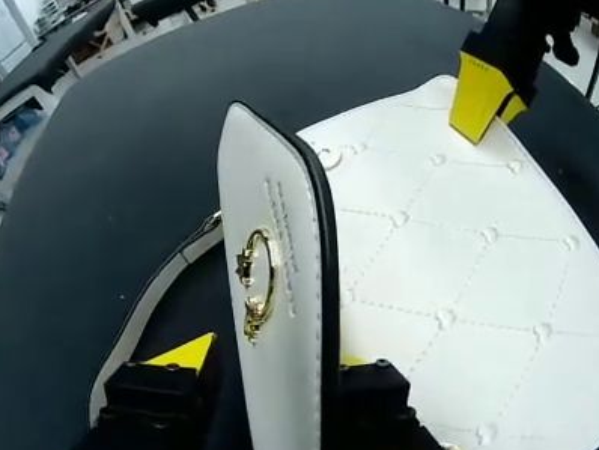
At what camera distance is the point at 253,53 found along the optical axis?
14.13 inches

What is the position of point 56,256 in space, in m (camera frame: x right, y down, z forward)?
(-0.209, 0.028, 0.217)

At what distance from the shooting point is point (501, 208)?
0.119 m

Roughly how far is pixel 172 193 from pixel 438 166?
0.621 feet

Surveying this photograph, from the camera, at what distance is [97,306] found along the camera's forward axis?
7.22 inches

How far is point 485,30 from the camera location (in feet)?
0.368

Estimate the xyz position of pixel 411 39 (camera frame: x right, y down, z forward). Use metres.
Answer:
(0.144, -0.222, 0.325)

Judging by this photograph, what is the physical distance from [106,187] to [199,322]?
0.577ft

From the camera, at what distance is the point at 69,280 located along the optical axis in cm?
20.0

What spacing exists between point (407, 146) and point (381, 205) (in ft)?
0.122

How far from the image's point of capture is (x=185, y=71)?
1.209 ft

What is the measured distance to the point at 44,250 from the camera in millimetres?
224

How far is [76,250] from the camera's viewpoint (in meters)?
0.217

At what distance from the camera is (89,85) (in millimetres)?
453

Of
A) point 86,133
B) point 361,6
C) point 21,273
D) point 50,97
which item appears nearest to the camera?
point 21,273

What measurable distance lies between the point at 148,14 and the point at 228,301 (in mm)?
1353

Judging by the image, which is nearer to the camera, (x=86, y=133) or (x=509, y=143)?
(x=509, y=143)

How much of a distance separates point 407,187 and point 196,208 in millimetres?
146

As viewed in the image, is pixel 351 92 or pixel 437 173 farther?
pixel 351 92

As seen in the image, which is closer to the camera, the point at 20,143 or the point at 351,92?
the point at 351,92

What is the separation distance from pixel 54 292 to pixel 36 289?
0.029m

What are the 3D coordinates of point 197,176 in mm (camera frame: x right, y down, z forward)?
(-79, -38, 238)

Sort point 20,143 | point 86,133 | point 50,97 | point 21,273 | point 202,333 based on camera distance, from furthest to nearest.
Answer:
point 20,143 → point 50,97 → point 86,133 → point 21,273 → point 202,333
